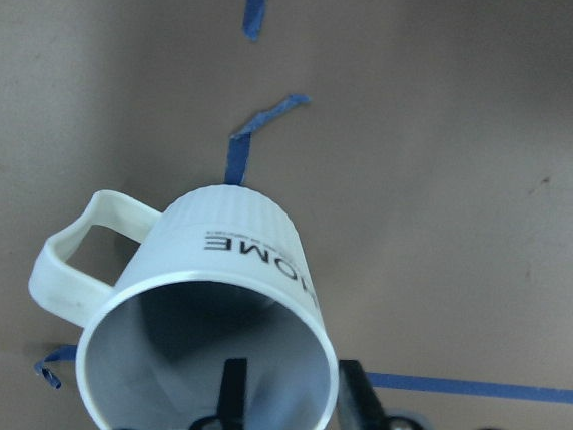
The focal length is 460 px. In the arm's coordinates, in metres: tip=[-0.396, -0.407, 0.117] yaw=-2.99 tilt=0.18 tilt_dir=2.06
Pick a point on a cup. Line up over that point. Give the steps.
Cup: at (213, 289)
Where the gripper would land: (263, 259)
Offset right in the image ≈ -0.030 m
Offset up in the image ≈ -0.010 m
Image right, in the arm's axes = (cos(yaw), sin(yaw)) = (cos(-2.99), sin(-2.99)) = (-0.989, -0.151)
Image up, in the arm's axes = (-sin(yaw), cos(yaw)) = (0.151, -0.989)
Move = offset right * image right + offset up * image up = -0.030 * (-0.989, -0.151) + (-0.010) * (0.151, -0.989) = (0.028, 0.014) m
Target = tip + move = (-0.396, -0.407) + (0.028, 0.014) = (-0.368, -0.393) m
Distance to move = sqrt(0.028^2 + 0.014^2) = 0.031 m
Lined up before moving (within 0.02 m)? 0.031 >= 0.02, so no
